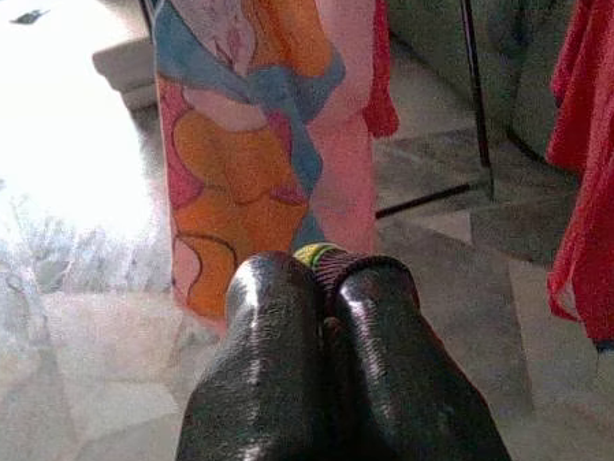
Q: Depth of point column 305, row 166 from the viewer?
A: about 50.1 centimeters
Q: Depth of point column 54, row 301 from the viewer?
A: about 107.1 centimeters
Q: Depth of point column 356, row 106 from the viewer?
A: about 55.2 centimeters
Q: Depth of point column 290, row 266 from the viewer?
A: about 8.4 centimeters
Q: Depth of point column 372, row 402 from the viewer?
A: about 6.2 centimeters
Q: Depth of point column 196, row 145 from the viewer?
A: about 39.5 centimeters
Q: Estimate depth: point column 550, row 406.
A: about 82.4 centimeters
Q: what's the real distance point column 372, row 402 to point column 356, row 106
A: about 51.2 centimeters
